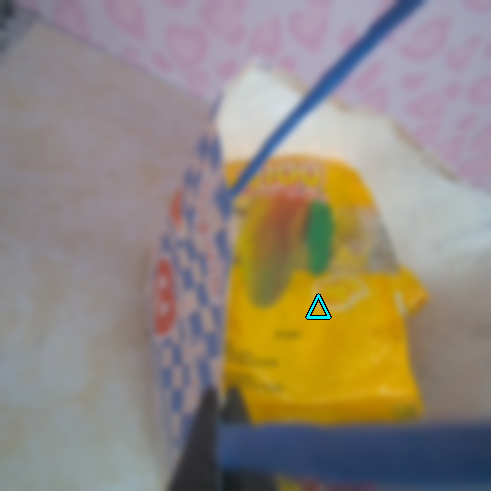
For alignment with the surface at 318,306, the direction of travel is right.
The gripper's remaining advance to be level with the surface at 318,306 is 7.1 cm.
